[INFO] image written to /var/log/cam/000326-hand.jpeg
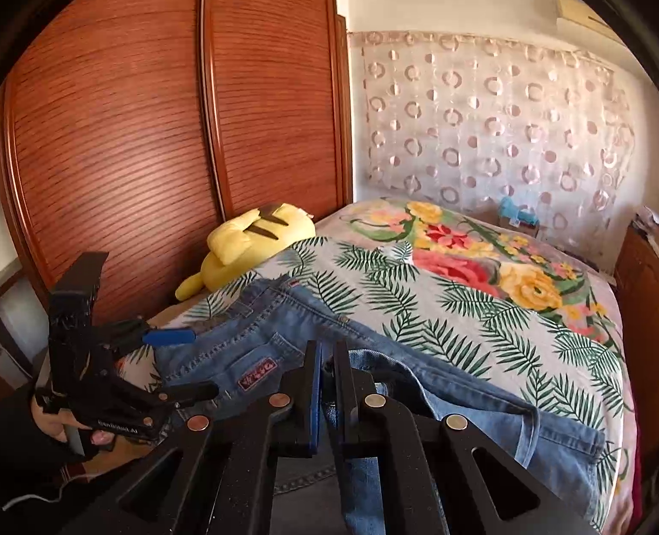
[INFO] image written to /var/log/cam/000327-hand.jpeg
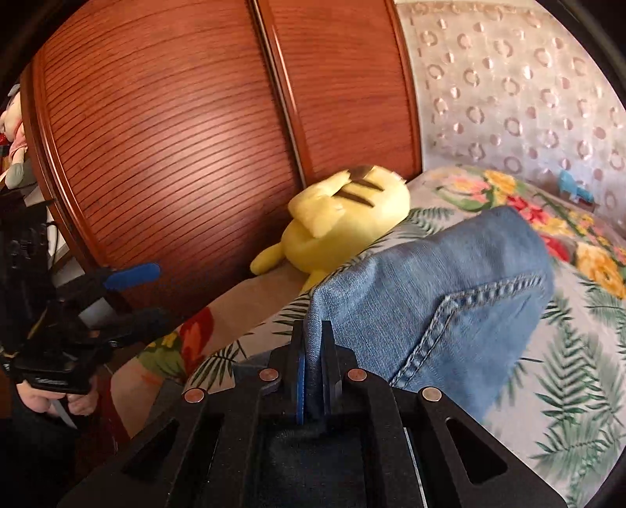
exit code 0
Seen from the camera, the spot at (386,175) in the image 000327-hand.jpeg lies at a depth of 25.6 inches.
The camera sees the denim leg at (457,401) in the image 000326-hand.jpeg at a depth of 8.4 inches.
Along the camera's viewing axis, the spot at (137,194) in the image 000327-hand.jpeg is 18.7 inches out.
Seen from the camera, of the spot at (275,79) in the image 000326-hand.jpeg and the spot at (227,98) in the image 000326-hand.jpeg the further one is the spot at (275,79) in the image 000326-hand.jpeg.
